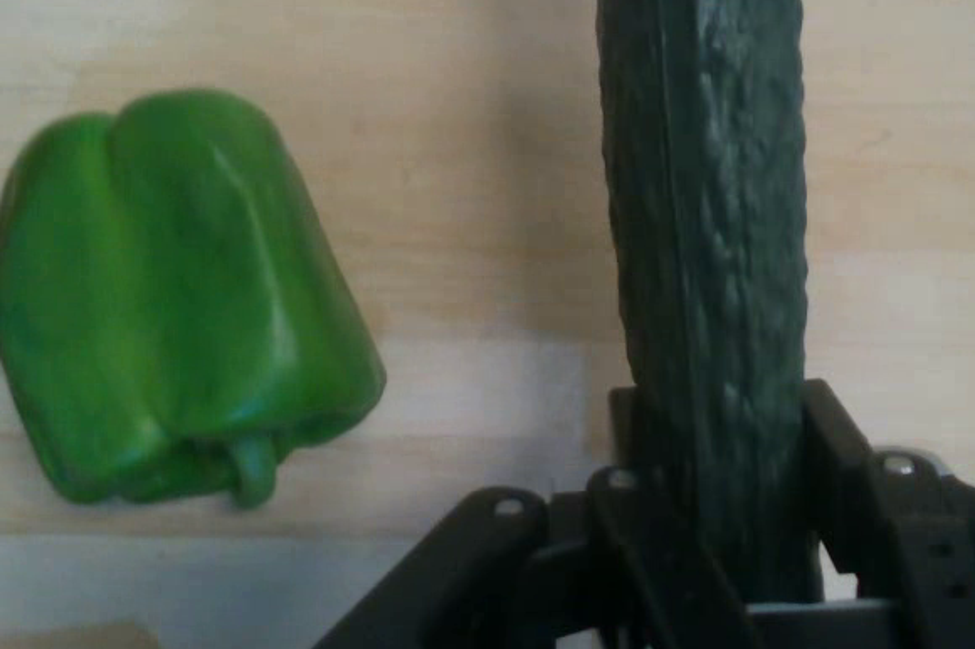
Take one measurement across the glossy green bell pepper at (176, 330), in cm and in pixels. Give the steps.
Real size ≈ 9.2 cm
Edge pixels: (87, 114), (250, 509)
Size in pixels = sqrt((250 - 87)^2 + (509 - 114)^2) = 427 px
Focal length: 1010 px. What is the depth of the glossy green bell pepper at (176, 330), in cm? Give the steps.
Distance = focal length * real size / size in pixels = 1010 * 9.2 / 427 = 21.8 cm
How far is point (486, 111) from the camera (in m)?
0.263
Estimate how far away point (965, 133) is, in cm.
26.8
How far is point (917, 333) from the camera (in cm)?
26.0
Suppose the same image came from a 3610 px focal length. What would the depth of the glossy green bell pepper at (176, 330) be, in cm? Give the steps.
Distance = focal length * real size / size in pixels = 3610 * 9.2 / 427 = 77.8 cm
